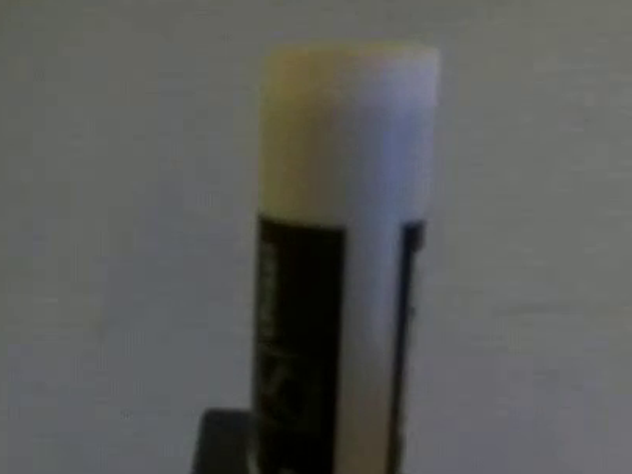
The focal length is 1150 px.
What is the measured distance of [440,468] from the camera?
0.230m

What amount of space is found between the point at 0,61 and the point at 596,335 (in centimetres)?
12.2

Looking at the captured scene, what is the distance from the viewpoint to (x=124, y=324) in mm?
224

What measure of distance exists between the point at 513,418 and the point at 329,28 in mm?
81

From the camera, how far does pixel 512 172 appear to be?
0.722 ft

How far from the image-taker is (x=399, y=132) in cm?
12.1

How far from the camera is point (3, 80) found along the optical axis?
8.51 inches

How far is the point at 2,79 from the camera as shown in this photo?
21.6cm

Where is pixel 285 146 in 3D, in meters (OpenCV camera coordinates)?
(-0.003, -0.009, 0.123)

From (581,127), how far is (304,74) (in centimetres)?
10.9

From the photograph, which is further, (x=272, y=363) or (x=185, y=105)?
(x=185, y=105)

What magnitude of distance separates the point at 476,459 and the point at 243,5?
9.7cm

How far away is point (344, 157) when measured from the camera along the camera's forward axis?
12.1 centimetres

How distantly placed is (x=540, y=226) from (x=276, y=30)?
59 millimetres

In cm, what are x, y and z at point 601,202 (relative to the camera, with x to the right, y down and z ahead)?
(4.9, -0.6, 22.1)

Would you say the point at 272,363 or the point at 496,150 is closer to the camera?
the point at 272,363

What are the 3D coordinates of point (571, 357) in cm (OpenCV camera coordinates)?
(4.6, 2.3, 22.6)

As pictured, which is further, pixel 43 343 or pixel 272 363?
pixel 43 343

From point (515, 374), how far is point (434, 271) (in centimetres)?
2.5

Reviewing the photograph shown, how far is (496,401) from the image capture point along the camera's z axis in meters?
0.228

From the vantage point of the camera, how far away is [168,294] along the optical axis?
0.223m
